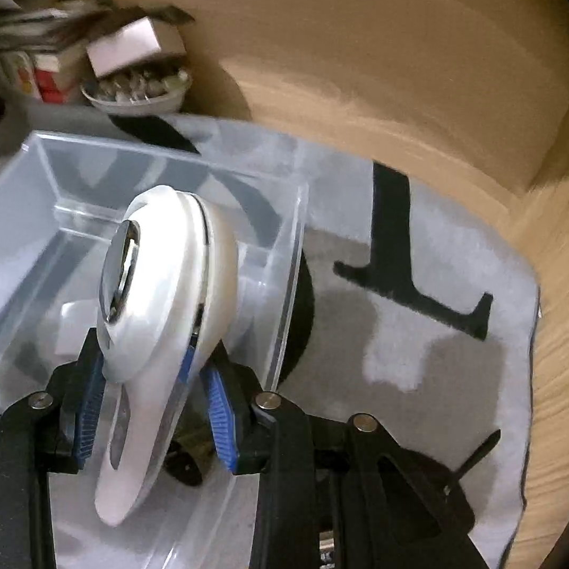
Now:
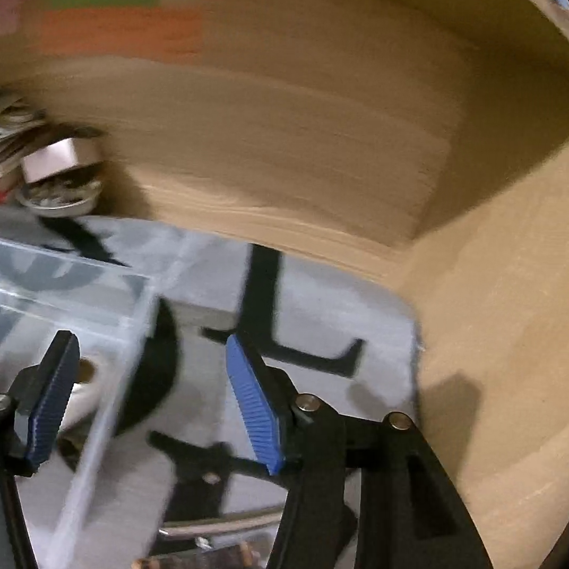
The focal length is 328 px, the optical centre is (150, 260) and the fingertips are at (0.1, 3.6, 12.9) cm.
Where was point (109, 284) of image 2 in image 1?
[213, 198]
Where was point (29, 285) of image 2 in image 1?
[104, 201]
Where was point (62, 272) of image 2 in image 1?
[151, 179]
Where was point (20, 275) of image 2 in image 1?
[90, 188]
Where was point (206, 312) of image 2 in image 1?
[336, 242]
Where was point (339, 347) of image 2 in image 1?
[470, 301]
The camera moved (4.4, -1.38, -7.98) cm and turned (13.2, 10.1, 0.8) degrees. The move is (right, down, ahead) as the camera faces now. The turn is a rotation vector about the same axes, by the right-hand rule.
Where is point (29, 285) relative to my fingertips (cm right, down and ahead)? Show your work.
Match in image 1: (104, 201)
Lens distortion: too large to triangulate
Estimated depth ≈ 28.9 cm
Right of the camera ≈ -11.2 cm
Down from the camera ≈ 2.4 cm
From the fingertips = (right, down, depth) − fingertips = (-11.2, 2.4, 28.9) − (0.1, 3.6, 12.9) = (-11.3, -1.2, 16.0) cm
Would closing now pinch that exact spot? no
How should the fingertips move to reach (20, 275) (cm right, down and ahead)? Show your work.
Match in image 1: (90, 188)
Lens distortion: too large to triangulate
Estimated depth ≈ 28.1 cm
Right of the camera ≈ -11.8 cm
Down from the camera ≈ 1.4 cm
From the fingertips = (right, down, depth) − fingertips = (-11.8, 1.4, 28.1) − (0.1, 3.6, 12.9) = (-11.9, -2.2, 15.2) cm
Would closing now pinch that exact spot? no
